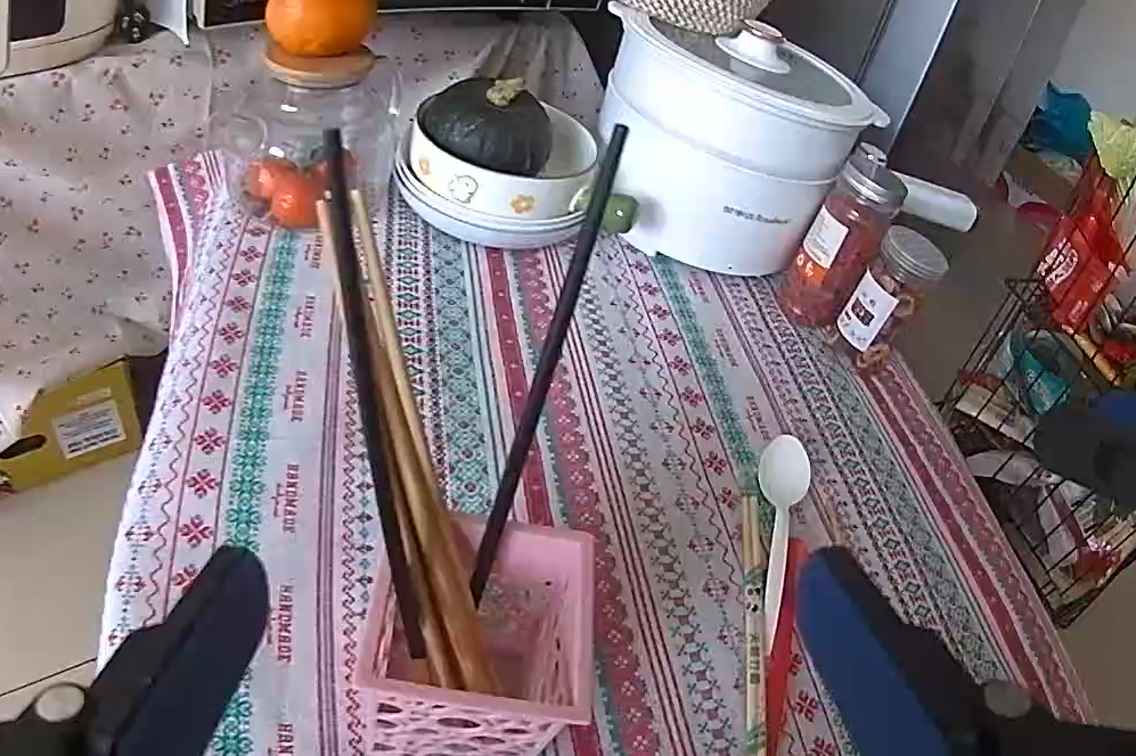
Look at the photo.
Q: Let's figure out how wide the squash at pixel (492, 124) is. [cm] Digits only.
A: 10.0
